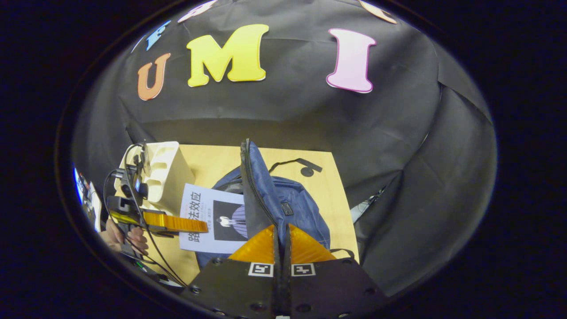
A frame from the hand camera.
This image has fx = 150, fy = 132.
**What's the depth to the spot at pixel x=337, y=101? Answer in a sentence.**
In this image, the depth of the spot at pixel x=337, y=101 is roughly 42.9 centimeters.

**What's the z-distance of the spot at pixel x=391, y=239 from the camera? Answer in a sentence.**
The z-distance from the camera to the spot at pixel x=391, y=239 is 54.9 centimeters.

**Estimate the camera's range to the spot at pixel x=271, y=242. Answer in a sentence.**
Relative to the camera, the spot at pixel x=271, y=242 sits at a depth of 10.4 centimeters.

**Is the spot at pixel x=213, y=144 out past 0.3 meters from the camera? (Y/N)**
Y

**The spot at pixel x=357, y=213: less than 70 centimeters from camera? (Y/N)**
N

